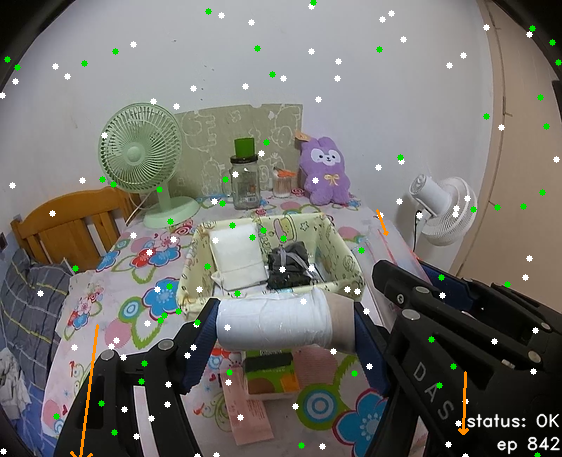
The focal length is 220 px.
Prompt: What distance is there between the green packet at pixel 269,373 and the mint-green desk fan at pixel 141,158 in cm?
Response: 45.2 centimeters

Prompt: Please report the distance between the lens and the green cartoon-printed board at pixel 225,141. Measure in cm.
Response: 57.9 centimeters

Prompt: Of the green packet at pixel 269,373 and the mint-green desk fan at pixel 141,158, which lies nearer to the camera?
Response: the green packet

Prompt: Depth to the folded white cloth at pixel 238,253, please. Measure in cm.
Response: 29.3 centimeters

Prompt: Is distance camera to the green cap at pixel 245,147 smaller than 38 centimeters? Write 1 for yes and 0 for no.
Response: 0

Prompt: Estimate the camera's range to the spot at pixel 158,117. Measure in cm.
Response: 33.2 centimeters

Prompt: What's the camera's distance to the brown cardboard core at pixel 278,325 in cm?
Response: 9.4 centimeters

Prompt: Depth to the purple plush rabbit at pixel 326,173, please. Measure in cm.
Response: 56.1 centimeters

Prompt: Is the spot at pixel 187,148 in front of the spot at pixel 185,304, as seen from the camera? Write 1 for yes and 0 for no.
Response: 0

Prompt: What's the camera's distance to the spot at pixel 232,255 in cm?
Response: 29.2 centimeters

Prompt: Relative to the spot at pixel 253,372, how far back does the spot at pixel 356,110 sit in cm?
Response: 39.0 centimeters

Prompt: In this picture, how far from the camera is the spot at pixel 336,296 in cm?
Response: 10.2 centimeters

